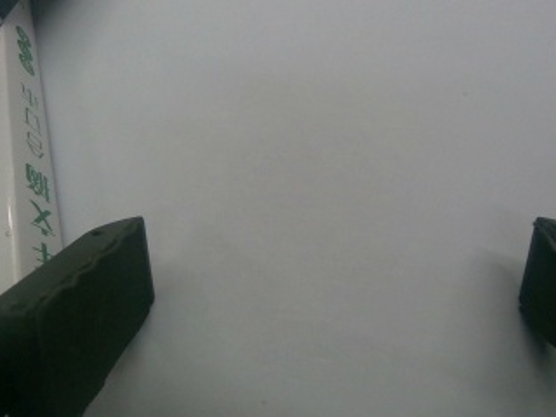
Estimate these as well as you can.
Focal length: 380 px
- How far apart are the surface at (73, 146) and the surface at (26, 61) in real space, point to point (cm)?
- It's about 3.4 centimetres.
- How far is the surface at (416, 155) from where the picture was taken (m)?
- Close to 0.111 metres.
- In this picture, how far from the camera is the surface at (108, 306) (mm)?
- The camera is 71 millimetres from the surface at (108, 306).
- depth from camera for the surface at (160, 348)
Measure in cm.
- About 9.2 centimetres.
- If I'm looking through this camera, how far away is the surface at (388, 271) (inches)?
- Around 3.8 inches.
